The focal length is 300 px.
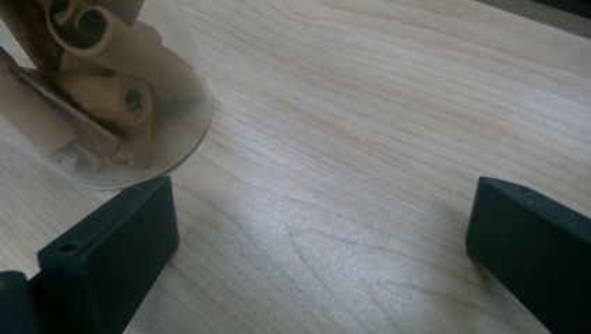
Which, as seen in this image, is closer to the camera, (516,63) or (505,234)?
(505,234)

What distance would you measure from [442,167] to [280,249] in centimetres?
6.4

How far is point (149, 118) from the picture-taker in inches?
3.69

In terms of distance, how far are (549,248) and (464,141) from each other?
0.059m

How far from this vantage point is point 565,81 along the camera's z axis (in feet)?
0.415

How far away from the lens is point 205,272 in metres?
0.093

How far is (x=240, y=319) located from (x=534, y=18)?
183 millimetres

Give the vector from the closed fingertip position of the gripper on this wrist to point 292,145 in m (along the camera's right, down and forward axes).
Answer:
(-0.010, -0.014, 0.001)

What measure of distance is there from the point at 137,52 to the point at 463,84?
0.121 metres

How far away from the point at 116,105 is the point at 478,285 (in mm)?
117

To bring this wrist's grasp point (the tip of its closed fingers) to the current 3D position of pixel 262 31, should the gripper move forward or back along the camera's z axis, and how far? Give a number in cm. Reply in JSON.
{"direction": "forward", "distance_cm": 2.9}

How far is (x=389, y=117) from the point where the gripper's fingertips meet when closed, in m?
0.039

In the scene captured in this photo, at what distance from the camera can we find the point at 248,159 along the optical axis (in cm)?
11.1

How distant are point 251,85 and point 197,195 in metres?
0.052

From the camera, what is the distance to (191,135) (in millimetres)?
110

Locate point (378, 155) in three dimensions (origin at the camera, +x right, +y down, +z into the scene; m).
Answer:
(0.031, -0.004, 0.111)

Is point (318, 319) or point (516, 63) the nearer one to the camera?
point (318, 319)

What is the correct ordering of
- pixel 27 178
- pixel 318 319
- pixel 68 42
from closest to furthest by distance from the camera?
pixel 68 42
pixel 318 319
pixel 27 178

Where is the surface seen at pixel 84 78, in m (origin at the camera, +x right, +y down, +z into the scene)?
(-0.056, -0.023, 0.080)

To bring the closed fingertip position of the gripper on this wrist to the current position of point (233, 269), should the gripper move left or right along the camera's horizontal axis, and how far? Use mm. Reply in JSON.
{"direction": "left", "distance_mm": 28}

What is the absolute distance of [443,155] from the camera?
4.36 inches

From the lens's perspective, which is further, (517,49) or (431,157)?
(517,49)

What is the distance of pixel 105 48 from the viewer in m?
0.066

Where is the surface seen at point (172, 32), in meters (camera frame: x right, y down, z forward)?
(-0.036, -0.040, 0.089)

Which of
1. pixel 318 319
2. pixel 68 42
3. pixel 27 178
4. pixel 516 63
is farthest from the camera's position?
pixel 516 63

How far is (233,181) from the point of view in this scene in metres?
0.107

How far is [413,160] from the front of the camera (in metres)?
0.110
